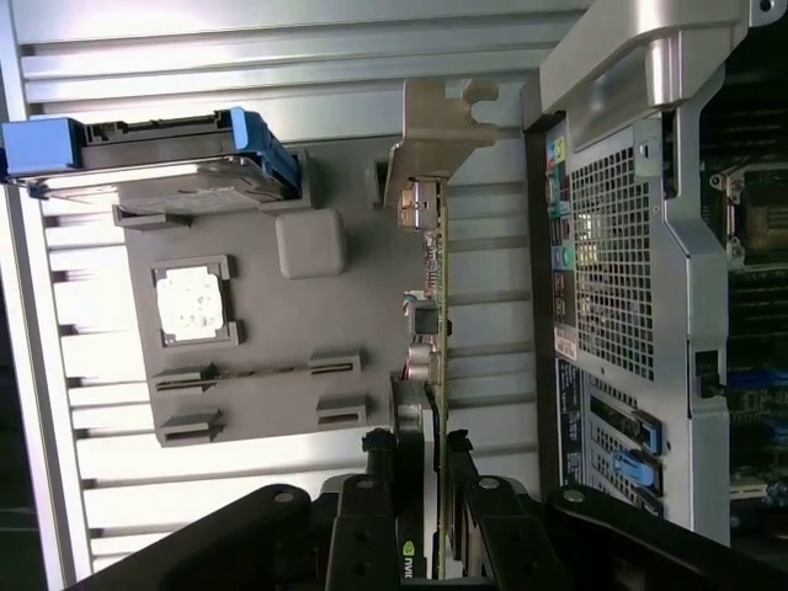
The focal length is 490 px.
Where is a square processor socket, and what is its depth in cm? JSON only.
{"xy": [190, 286], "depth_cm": 33.6}
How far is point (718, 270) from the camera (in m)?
0.193
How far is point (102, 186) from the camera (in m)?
0.206
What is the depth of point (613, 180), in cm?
24.9
